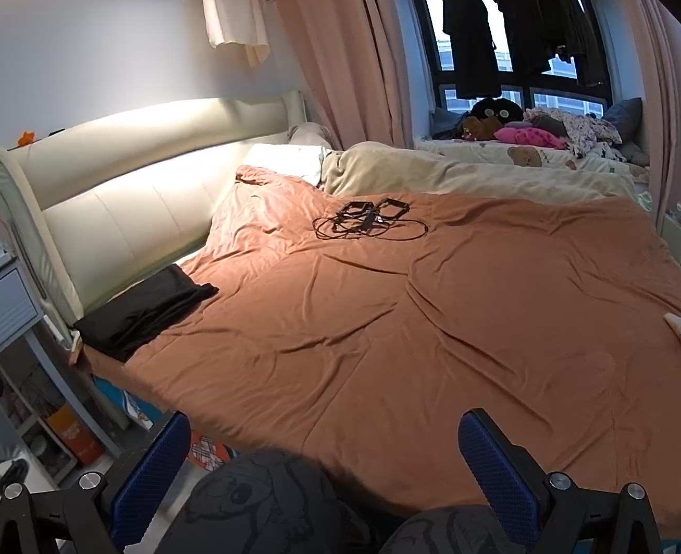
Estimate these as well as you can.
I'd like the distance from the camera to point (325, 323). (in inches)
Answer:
Somewhere near 24.1 inches.
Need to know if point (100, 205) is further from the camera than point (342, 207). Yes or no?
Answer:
no
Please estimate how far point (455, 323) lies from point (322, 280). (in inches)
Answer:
Somewhere around 14.3 inches.
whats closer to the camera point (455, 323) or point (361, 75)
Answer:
Closer: point (455, 323)
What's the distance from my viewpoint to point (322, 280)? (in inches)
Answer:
Roughly 31.5 inches.
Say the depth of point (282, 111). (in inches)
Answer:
Point (282, 111) sits about 73.4 inches away.
